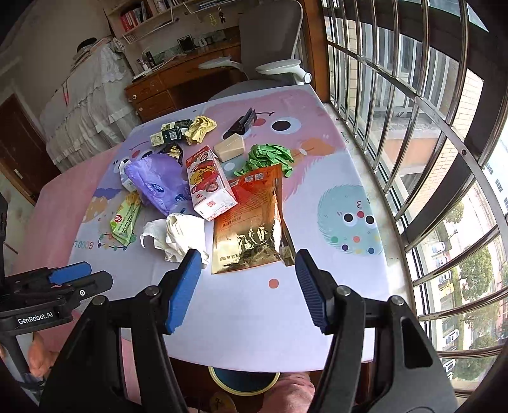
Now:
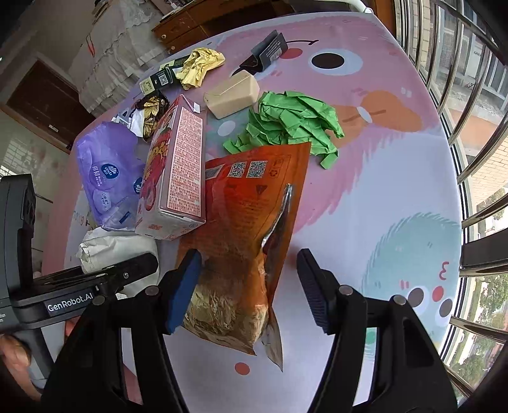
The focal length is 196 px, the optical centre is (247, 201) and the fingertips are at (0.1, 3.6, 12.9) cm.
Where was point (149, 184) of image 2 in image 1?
[204, 184]
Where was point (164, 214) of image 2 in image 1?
[223, 193]
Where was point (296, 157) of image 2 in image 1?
[274, 170]
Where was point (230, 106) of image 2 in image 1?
[231, 154]
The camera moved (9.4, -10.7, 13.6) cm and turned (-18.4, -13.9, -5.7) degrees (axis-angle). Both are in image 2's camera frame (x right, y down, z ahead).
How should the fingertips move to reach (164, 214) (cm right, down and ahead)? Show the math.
In image 1: (223, 193)
Lens distortion: small
Without the rotation = (223, 193) rotated by (18.4, 13.9, 5.7) degrees = (275, 126)
Disparity in x = 275 − 164 = 111 px
Pixels from centre = 275 − 247 = 28 px
Depth = (focal length × move right − pixels from centre × move ahead) / disparity = (196 × 9.4 − 28 × 13.6) / 111 = (1842.4 − 380.8) / 111 = 1461.6 / 111 = 13.2 cm
Right of the camera ≈ -6.0 cm
Down from the camera ≈ 1.0 cm
Offset = (right, down, depth) − fingertips = (-6.0, 1.0, 13.2) − (0.1, 3.6, 12.9) = (-6.1, -2.6, 0.3) cm
Between the fingers? no
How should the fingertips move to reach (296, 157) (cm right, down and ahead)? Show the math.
In image 1: (274, 170)
Lens distortion: small
Without the rotation = (274, 170) rotated by (18.4, 13.9, 5.7) degrees = (339, 100)
Disparity in y = 100 − 157 = -57 px
Pixels from centre = 100 − 201 = -101 px
Depth = (focal length × move down − pixels from centre × move ahead) / disparity = (196 × (-10.7) − (-101) × 13.6) / (-57) = (-2097.2 − (-1373.6)) / (-57) = -723.6 / (-57) = 12.7 cm
Right of the camera ≈ 3.3 cm
Down from the camera ≈ -3.0 cm
Offset = (right, down, depth) − fingertips = (3.3, -3.0, 12.7) − (0.1, 3.6, 12.9) = (3.2, -6.6, -0.2) cm
Between the fingers? no
